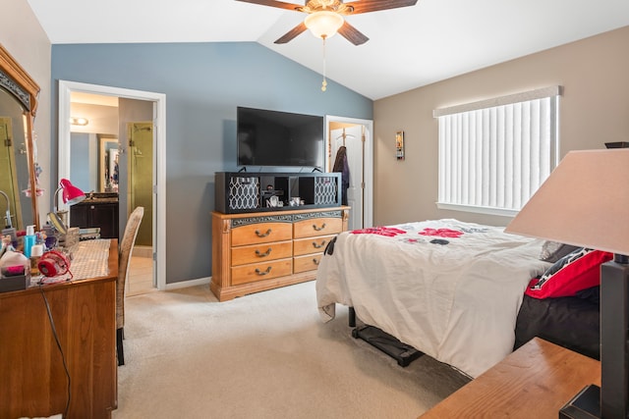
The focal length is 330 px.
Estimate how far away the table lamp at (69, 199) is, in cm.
223.2
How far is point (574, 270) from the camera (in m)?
1.389
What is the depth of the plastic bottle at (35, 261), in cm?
161.4
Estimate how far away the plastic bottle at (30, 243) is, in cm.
168.9
